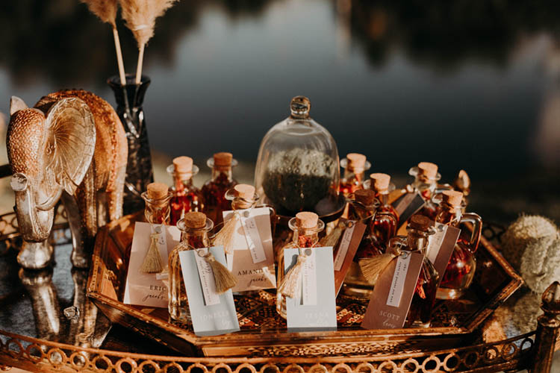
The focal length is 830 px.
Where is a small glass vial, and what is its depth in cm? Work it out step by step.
Location: (425, 272)
Edge pixels: (420, 215), (422, 326)
Size in pixels = sqrt((422 - 420)**2 + (326 - 215)**2) = 111 px
Actual size ~ 11.4 cm
Distance from the camera = focal length * actual size / size in pixels = 830 * 11.4 / 111 = 85.2 cm
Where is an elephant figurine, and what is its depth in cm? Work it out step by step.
Location: (66, 171)
Edge pixels: (45, 266), (72, 90)
Size in pixels = sqrt((72 - 45)**2 + (266 - 90)**2) = 178 px
Actual size ~ 19.4 cm
Distance from the camera = focal length * actual size / size in pixels = 830 * 19.4 / 178 = 90.5 cm
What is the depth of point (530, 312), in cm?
95.1
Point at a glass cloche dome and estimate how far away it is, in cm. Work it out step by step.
Location: (299, 165)
Edge pixels: (292, 99), (304, 209)
Size in pixels = sqrt((304 - 292)**2 + (209 - 99)**2) = 111 px
Actual size ~ 13.1 cm
Distance from the camera = focal length * actual size / size in pixels = 830 * 13.1 / 111 = 98.0 cm
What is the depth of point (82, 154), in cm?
90.3
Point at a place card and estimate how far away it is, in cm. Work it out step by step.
Location: (206, 295)
Edge pixels: (193, 250), (219, 334)
Size in pixels = sqrt((219 - 193)**2 + (334 - 250)**2) = 88 px
Actual size ~ 8.8 cm
Distance from the camera = focal length * actual size / size in pixels = 830 * 8.8 / 88 = 83.0 cm
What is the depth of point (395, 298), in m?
0.846
